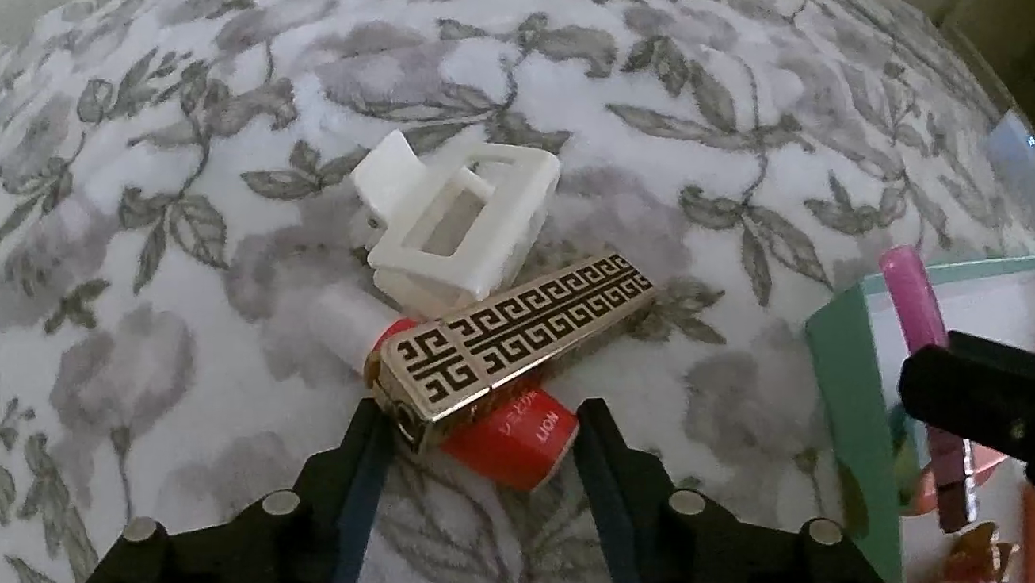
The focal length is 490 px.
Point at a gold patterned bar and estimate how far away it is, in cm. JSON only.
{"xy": [443, 373], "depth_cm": 9.5}
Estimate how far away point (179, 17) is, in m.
0.22
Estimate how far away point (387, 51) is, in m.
0.17
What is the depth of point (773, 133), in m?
0.18
